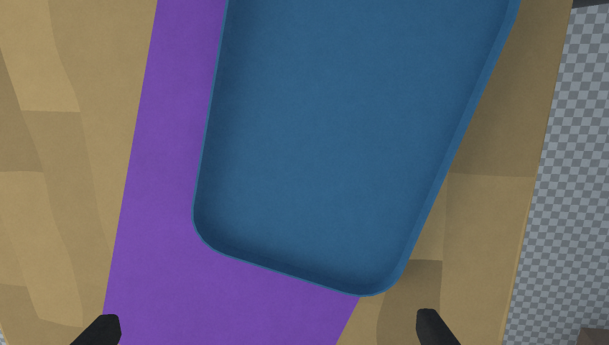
<question>how far left-right is the spot at <470, 117> relative to the hand
Measure in cm. Format: JSON Use signs: + is right.</question>
<answer>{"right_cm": 13.8}</answer>
<question>I need the offset from my fingertips to the tray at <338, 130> along my own left/right, up/down and forward/back axes. Measure in cm. Format: JSON Count right and down and forward as positive.</question>
<answer>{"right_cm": 4.1, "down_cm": -1.4, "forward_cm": 22.6}</answer>
<question>can u tell if the spot at <373, 170> is left or right of gripper
Format: JSON</question>
<answer>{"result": "right"}</answer>
